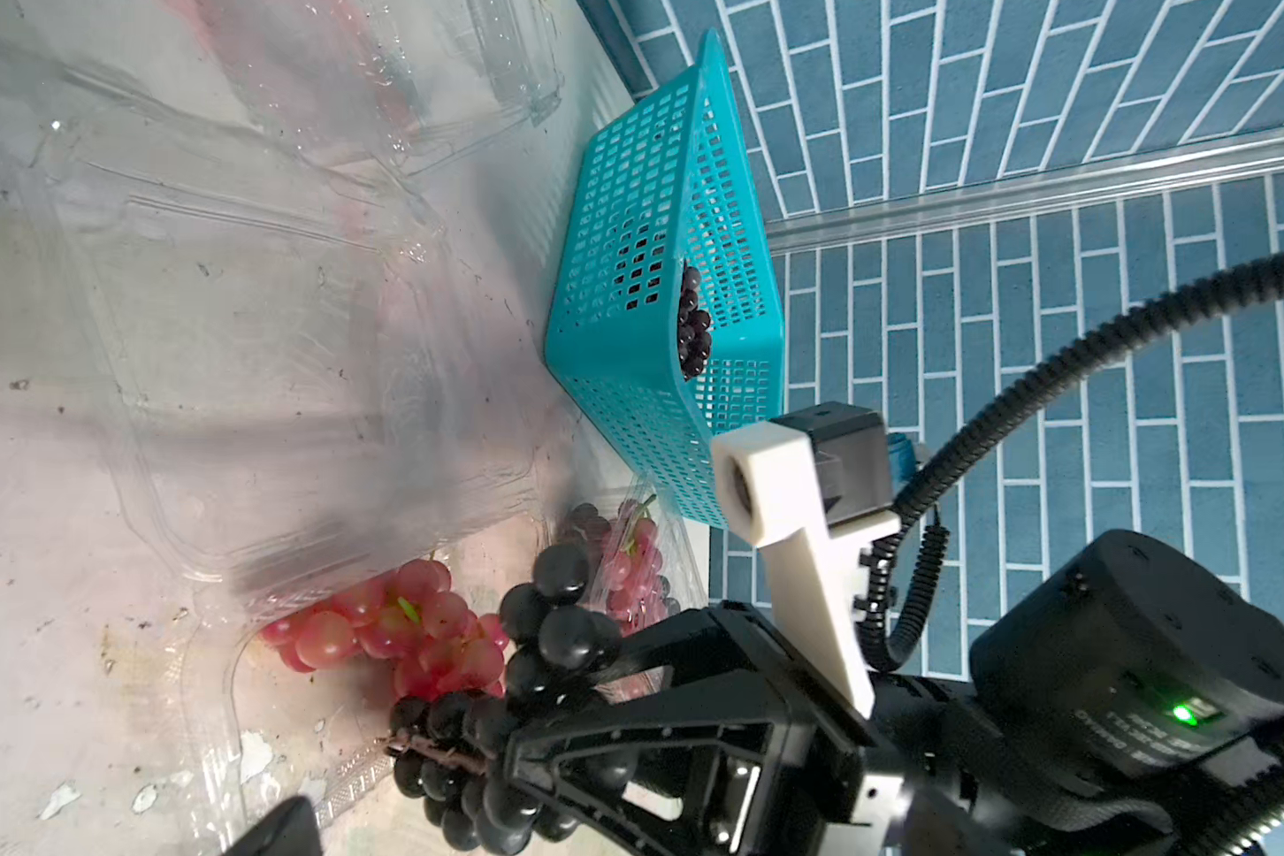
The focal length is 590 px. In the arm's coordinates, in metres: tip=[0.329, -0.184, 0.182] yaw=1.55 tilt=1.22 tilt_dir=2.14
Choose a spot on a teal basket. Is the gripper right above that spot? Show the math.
Teal basket: at (668, 210)
Where the gripper would land: (47, 678)
Gap right in the image ≈ 0.241 m
Gap up in the image ≈ 0.211 m
Image right, in the arm's axes = (cos(yaw), sin(yaw)) = (cos(1.55), sin(1.55)) = (0.021, 1.000)
Image up, in the arm's axes = (-sin(yaw), cos(yaw)) = (-1.000, 0.021)
Move = gap right × image right + gap up × image up = 0.241 × (0.021, 1.000) + 0.211 × (-1.000, 0.021) = (-0.206, 0.245) m
Target = tip + move = (0.329, -0.184) + (-0.206, 0.245) = (0.123, 0.061) m
Distance to move = √((-0.206)² + 0.245²) = 0.320 m
Lined up (within 0.02 m)? 0.320 ≥ 0.02, so no
